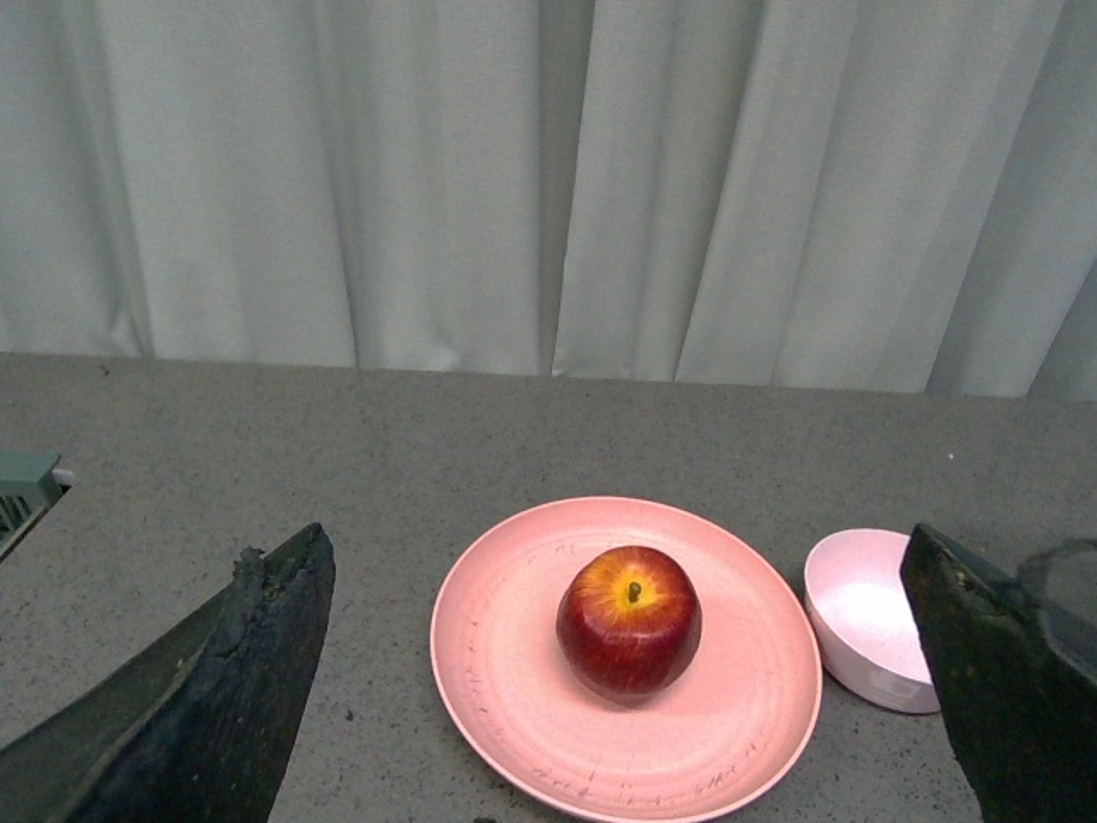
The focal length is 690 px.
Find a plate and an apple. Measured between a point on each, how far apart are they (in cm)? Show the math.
Plate: at (691, 755), depth ≈ 36.7 cm
Apple: at (629, 607), depth ≈ 36.3 cm
Gap across the image ≈ 8.8 cm
Depth gap = 36.7 - 36.3 = 0.4 cm
Distance = √(gap across the image² + depth gap²) = √(8.8² + 0.4²) = 8.8 cm
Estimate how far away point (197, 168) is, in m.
0.589
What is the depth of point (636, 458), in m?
0.595
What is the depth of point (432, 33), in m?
0.533
